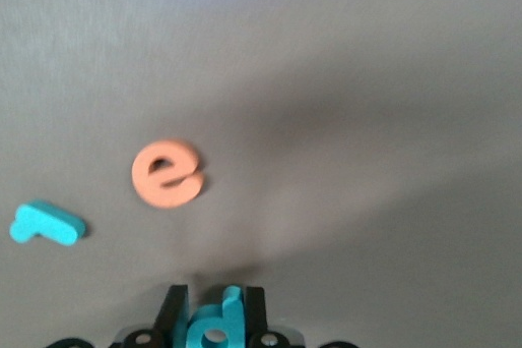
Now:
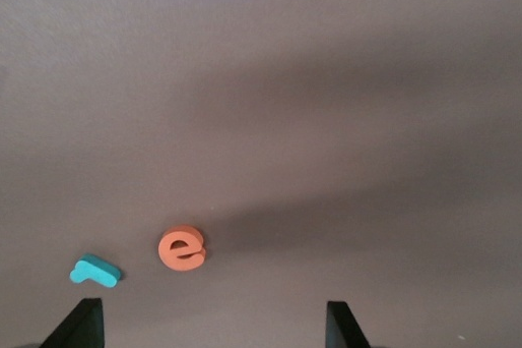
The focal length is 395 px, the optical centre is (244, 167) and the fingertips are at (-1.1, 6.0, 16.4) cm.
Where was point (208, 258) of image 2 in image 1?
[206, 190]
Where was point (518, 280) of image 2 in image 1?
out of view
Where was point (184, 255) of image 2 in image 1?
[171, 182]
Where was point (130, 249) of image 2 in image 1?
[96, 185]
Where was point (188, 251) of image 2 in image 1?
[175, 175]
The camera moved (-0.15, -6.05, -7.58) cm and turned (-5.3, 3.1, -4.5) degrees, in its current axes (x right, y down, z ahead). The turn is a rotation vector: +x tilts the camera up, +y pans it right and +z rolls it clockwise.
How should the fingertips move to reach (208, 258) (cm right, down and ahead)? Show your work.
Match in image 1: (206, 190)
Lens distortion: small
Without the rotation = (206, 190) rotated by (5.3, -3.1, 4.5) degrees = (184, 150)
Parallax in y = 150 - 258 = -108 px
Pixels from centre = 150 - 167 = -17 px
Depth = (focal length · move down - pixels from centre · move ahead) / parallax = (395 · (-6.05) - (-17) · (-7.58)) / (-108) = (-2389.75 - 128.86) / (-108) = -2518.61 / (-108) = 23.3 cm
Right of the camera = (x - centre x) · depth / focal length = (208 - 244) · 23.3 / 395 = -2.1 cm
Down from the camera = (y - centre y) · depth / focal length = (258 - 167) · 23.3 / 395 = 5.4 cm
From the fingertips = (right, down, depth) - fingertips = (-2.1, 5.4, 23.3) - (-1.1, 6.0, 16.4) = (-1.0, -0.6, 6.9) cm
Would the fingertips close on that exact spot? no
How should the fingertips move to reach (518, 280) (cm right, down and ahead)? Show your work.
Match in image 1: out of view, so can't triangulate
Depth ≈ 23.6 cm
Right of the camera ≈ 16.6 cm
Down from the camera ≈ 6.8 cm
From the fingertips = (right, down, depth) - fingertips = (16.6, 6.8, 23.6) - (-1.1, 6.0, 16.4) = (17.7, 0.8, 7.2) cm
Would the fingertips close on that exact spot? no
